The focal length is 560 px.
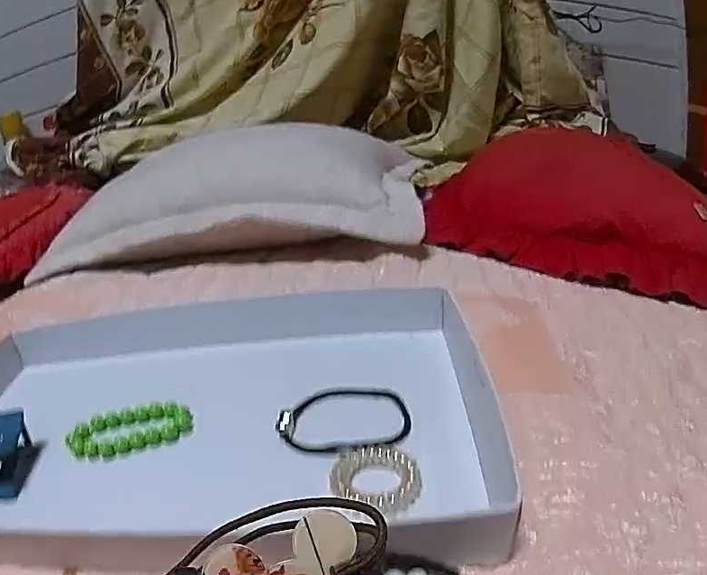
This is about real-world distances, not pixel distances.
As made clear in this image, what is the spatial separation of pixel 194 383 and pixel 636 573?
252 mm

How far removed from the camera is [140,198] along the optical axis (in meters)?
0.508

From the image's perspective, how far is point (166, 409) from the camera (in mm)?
276

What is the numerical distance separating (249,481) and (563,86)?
37.20 inches

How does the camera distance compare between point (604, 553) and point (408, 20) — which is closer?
point (604, 553)

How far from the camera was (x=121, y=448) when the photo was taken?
9.95 inches

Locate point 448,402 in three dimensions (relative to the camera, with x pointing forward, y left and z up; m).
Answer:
(0.280, -0.050, -0.057)

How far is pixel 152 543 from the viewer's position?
17.6 cm

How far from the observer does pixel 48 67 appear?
1.075m

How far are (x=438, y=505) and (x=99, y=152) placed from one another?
2.923 feet

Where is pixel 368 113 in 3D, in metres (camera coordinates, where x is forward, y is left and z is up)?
(0.959, -0.035, 0.313)

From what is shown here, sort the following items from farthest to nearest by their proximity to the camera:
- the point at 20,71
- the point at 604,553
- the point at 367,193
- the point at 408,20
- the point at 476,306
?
the point at 20,71 > the point at 408,20 > the point at 367,193 > the point at 476,306 > the point at 604,553

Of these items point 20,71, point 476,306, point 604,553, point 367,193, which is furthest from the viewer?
point 20,71

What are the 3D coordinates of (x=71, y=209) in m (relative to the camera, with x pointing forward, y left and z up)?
(0.581, 0.315, 0.105)

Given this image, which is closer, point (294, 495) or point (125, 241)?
point (294, 495)

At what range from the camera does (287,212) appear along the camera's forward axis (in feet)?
1.517

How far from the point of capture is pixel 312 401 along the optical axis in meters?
0.283

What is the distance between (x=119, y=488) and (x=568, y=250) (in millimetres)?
378

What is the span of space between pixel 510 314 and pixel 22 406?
327mm

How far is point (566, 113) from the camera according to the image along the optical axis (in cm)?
94.8

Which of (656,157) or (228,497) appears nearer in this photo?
(228,497)

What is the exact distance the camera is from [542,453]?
23.9cm

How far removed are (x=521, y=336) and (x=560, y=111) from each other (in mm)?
762
